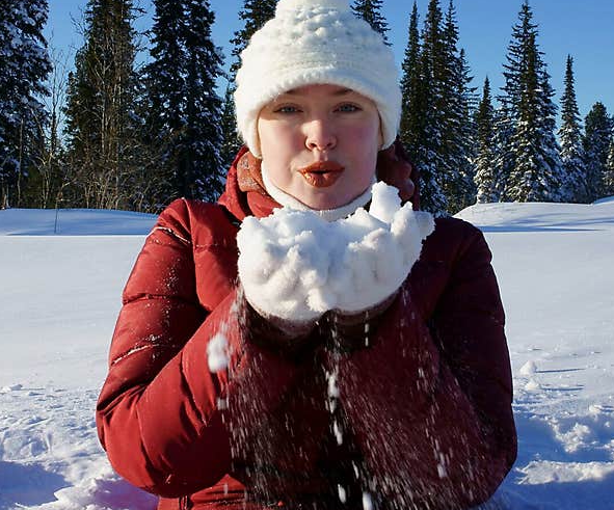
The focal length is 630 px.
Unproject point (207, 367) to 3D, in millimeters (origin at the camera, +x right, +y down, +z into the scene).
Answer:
(-202, 226, 1310)

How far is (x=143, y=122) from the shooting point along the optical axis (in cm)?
2587

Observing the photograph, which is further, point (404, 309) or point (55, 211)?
point (55, 211)

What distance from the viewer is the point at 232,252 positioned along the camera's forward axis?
6.22 ft

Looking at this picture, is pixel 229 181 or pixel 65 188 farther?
pixel 65 188

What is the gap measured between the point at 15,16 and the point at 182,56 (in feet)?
23.3

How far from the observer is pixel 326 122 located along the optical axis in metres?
1.79

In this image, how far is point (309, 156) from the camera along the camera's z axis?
68.6 inches

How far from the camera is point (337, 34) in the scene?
1.90 m

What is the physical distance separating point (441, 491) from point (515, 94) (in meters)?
40.8

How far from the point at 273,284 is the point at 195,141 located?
27399 millimetres

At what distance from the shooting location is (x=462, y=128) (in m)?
37.7

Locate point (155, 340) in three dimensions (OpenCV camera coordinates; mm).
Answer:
(-415, 231, 1761)

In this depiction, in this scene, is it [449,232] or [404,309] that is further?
[449,232]

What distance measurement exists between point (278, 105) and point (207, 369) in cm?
85

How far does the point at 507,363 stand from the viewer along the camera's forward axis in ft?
6.27

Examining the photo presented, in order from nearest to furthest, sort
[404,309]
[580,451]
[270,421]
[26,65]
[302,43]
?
[404,309]
[270,421]
[302,43]
[580,451]
[26,65]

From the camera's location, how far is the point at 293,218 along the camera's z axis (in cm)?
107

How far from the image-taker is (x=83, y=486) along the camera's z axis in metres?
2.55

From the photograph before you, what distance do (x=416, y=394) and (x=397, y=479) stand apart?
0.50m

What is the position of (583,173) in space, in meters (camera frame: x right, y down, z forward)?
(22.25, -6.53, 50.04)

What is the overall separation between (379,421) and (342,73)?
0.97 meters

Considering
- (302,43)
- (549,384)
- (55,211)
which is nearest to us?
(302,43)
